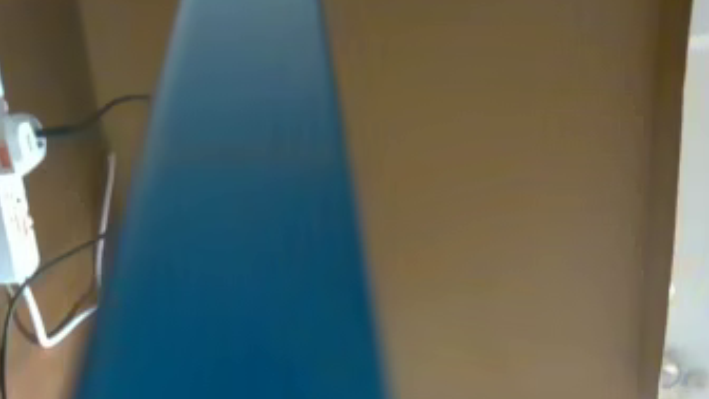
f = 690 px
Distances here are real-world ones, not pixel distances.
What's the as-the-crow-flies distance from the spot at pixel 631,355 to the spot at pixel 482,288?
Answer:
Roughly 25.3 cm in a straight line.
Depth to the spot at pixel 7,134, please.
Answer:
I'd estimate 54.0 cm.
closer to camera: the spot at pixel 465,252 or the spot at pixel 701,184?
Answer:
The spot at pixel 465,252, I think.
How much distance lies between the spot at pixel 465,252 and the spot at pixel 631,273, point to point?
Answer:
Straight line: 24.0 cm.
